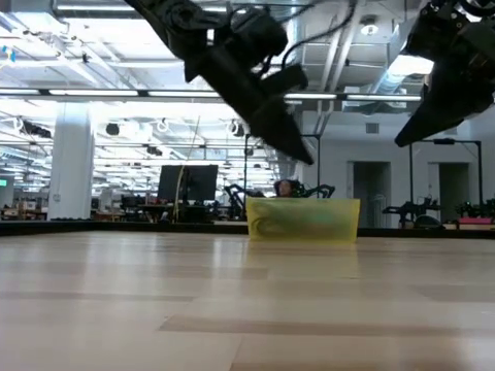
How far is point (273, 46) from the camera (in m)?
0.491
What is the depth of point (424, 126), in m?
0.339
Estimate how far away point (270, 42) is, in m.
0.482
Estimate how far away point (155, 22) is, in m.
0.447
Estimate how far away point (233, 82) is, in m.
0.454
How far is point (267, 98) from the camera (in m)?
0.396
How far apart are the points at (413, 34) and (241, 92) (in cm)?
22.0
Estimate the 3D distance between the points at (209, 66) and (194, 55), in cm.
5.0
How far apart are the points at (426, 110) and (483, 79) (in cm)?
5.4
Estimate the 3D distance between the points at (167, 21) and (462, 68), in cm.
35.5
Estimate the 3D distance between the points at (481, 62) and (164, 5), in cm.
37.8
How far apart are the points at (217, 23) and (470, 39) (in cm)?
31.2
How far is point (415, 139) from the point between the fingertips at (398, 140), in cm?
2.1
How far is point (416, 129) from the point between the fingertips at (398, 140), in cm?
2.5
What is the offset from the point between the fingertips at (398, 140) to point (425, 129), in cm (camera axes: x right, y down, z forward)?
1.9, -0.8, -2.5
